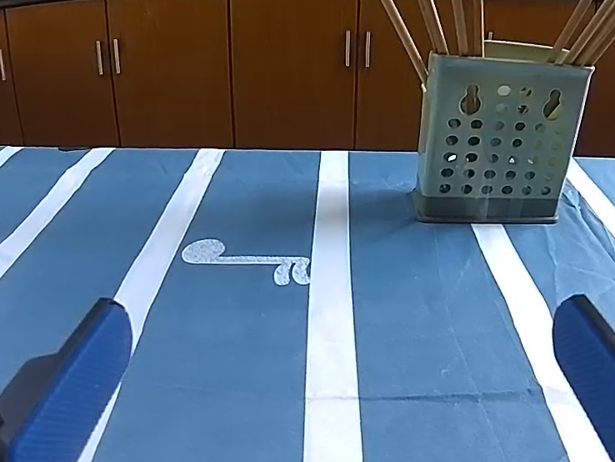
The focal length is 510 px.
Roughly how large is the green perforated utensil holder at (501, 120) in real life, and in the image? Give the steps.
Actual span ≈ 15.5 cm
Opposite edges: (494, 222), (511, 43)
Apparent span = sqrt((511 - 494)^2 + (222 - 43)^2) = 180 px
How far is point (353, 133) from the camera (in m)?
1.601
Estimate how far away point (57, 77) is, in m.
1.428
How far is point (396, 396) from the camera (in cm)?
25.2
